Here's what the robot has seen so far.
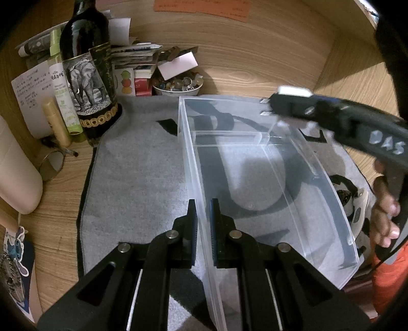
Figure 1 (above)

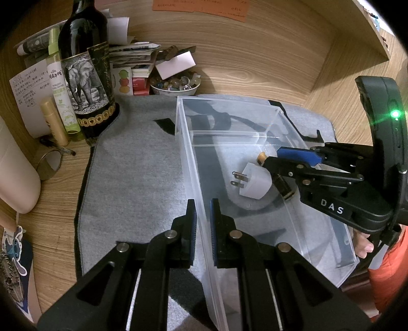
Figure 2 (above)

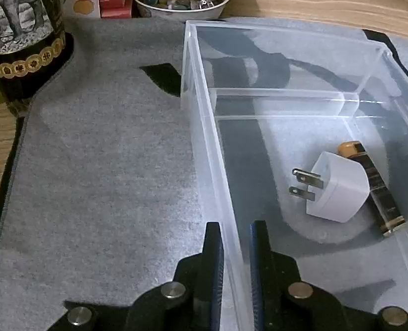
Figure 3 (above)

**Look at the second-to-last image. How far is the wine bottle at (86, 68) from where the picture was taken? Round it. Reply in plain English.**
It's roughly 5 inches from the lens.

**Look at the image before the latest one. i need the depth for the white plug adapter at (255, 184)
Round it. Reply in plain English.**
I'd say 7 inches.

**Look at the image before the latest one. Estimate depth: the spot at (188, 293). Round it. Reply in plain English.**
It's about 5 inches away.

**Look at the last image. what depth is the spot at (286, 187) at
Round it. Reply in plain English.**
Somewhere near 8 inches.

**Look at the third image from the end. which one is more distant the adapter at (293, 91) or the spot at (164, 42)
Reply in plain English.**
The spot at (164, 42) sits farther back.

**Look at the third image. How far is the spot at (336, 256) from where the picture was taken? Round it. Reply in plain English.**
Maybe 7 inches.

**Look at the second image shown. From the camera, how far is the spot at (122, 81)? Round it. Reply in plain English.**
That's 9 inches.

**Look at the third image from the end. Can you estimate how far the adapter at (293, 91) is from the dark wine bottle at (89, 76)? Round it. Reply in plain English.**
Around 9 inches.

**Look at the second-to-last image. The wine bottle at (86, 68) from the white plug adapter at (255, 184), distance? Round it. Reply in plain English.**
The distance is about 10 inches.

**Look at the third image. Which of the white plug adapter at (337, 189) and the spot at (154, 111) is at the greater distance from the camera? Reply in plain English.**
My answer is the spot at (154, 111).

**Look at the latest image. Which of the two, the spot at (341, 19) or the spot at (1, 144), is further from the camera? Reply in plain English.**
It's the spot at (341, 19).

